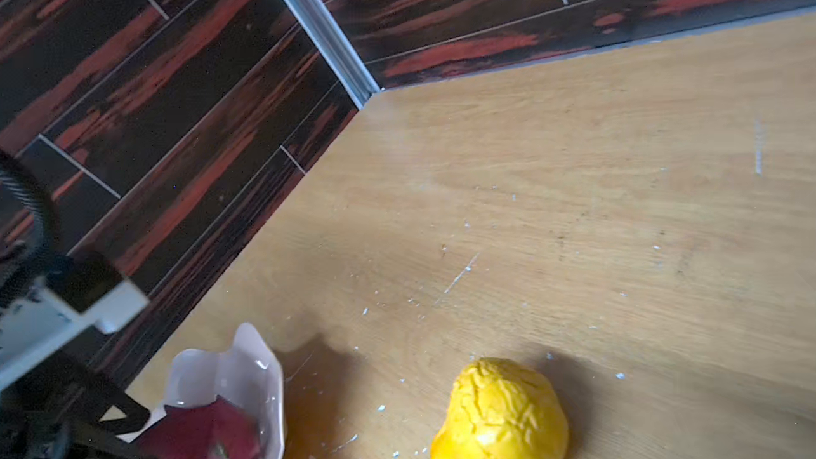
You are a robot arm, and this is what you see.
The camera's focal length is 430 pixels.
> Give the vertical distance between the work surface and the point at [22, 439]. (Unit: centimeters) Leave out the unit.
16.7
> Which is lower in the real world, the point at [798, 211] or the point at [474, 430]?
point at [798, 211]
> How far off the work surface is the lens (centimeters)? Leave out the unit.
24.7
